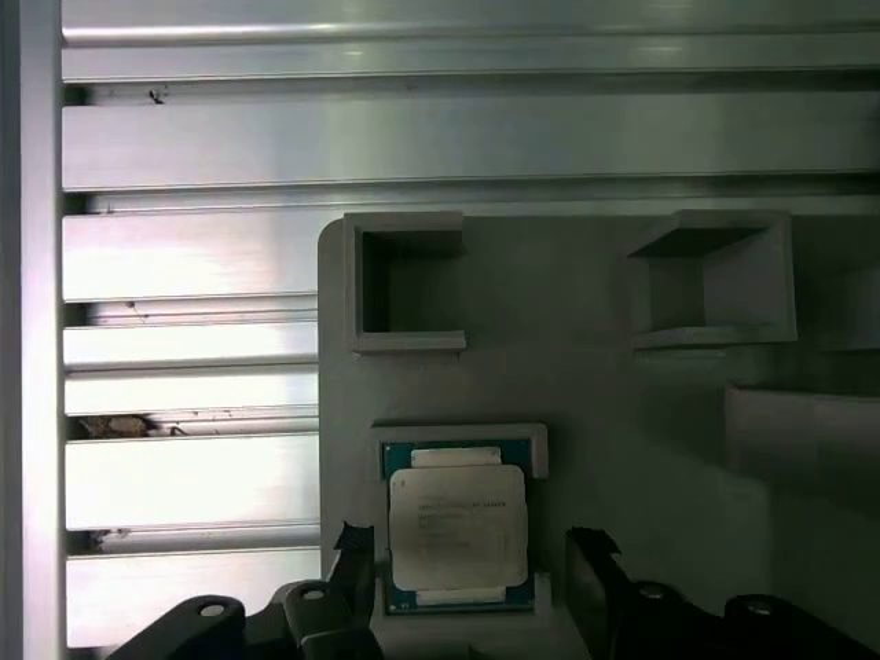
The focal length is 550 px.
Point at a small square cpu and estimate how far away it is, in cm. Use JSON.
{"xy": [457, 480], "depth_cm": 17.1}
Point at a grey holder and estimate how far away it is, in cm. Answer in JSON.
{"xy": [712, 281], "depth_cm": 18.3}
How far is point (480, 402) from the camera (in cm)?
18.6
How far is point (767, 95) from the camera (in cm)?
20.0
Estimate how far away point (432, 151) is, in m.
0.20
